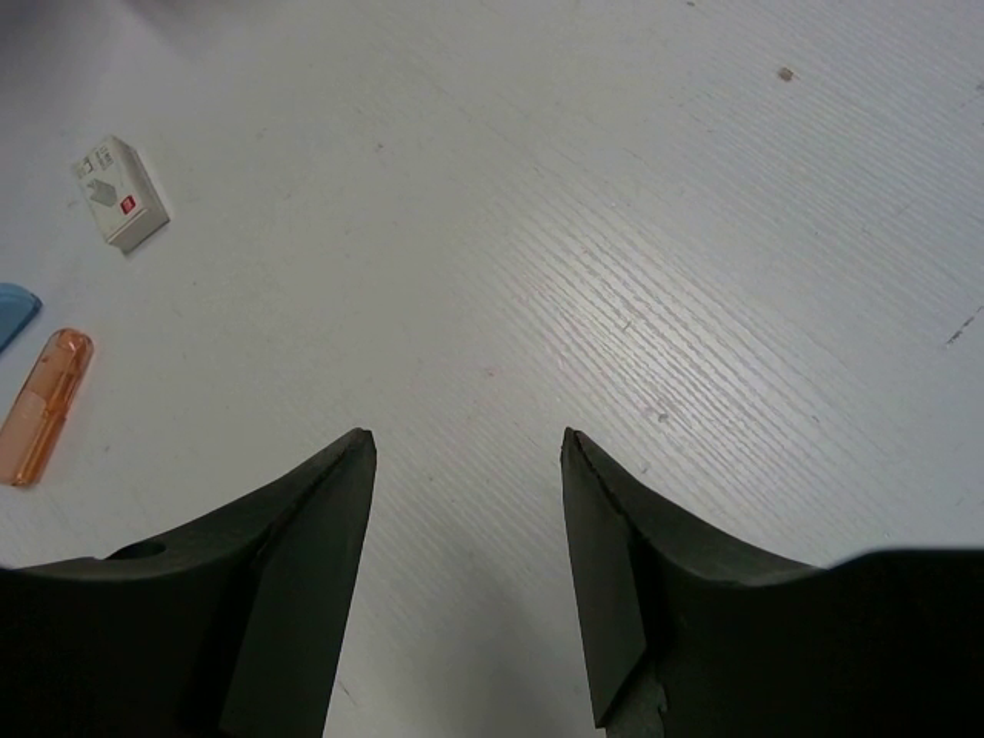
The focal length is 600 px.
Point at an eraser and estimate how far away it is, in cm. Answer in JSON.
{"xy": [122, 194], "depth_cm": 31.2}
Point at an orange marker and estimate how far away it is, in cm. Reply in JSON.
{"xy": [46, 385], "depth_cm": 31.1}
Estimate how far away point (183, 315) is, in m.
0.310
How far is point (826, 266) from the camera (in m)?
0.242
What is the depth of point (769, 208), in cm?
25.1
